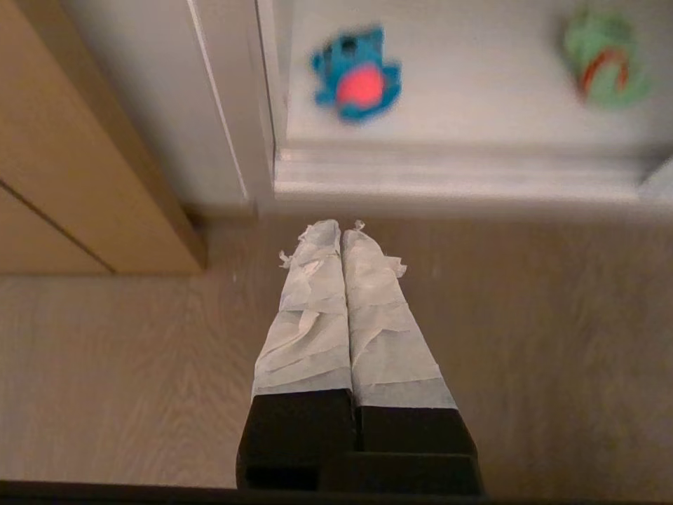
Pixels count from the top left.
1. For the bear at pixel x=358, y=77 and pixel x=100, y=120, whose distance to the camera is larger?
the bear at pixel x=358, y=77
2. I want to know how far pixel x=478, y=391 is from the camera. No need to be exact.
29 in
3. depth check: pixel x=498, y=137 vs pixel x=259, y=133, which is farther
pixel x=498, y=137
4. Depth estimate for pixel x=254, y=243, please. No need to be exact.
32 in
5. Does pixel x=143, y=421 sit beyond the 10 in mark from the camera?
yep
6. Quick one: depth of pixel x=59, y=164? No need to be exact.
17 in
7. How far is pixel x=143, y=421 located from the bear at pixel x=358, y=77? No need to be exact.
26 in
